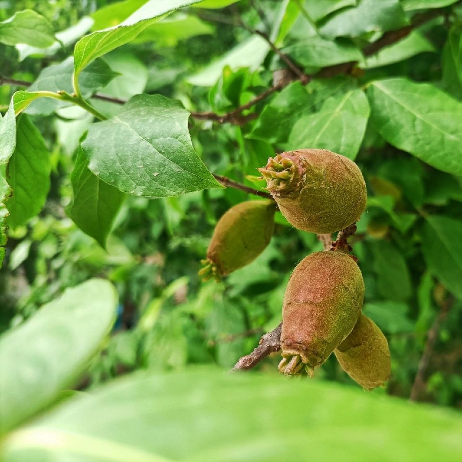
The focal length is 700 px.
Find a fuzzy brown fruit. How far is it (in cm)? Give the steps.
Position in the image: (319, 310)
Edges: (292, 374), (341, 252)
Size in pixels = √((341 − 292)² + (374 − 252)²) = 131 px
Physical size ≈ 3.4 cm
Distance = focal length × physical size ÷ size in pixels = 700 × 3.4 ÷ 131 = 18.2 cm
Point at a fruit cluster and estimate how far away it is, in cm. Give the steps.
Position in the image: (319, 273)
Edges: (277, 156), (364, 387)
Size in pixels = √((364 − 277)² + (387 − 156)²) = 247 px
Physical size ≈ 6.7 cm
Distance = focal length × physical size ÷ size in pixels = 700 × 6.7 ÷ 247 = 19.0 cm
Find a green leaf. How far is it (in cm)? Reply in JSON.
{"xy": [451, 132], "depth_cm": 22.8}
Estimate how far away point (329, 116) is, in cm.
23.5
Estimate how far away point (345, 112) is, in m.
0.235
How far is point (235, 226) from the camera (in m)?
0.223
